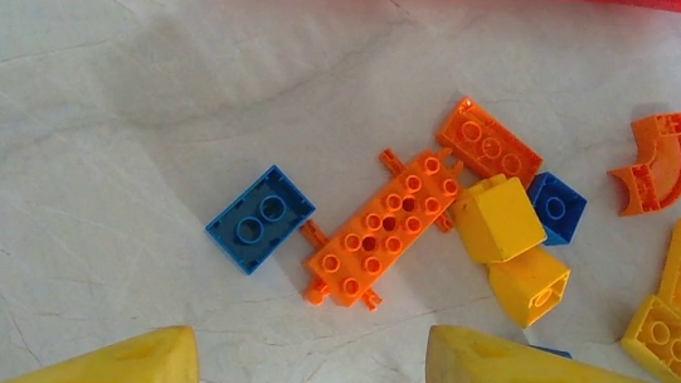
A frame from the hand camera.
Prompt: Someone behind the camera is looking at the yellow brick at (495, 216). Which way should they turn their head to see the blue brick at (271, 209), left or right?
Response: Left.

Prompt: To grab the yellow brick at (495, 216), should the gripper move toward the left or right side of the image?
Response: Right.

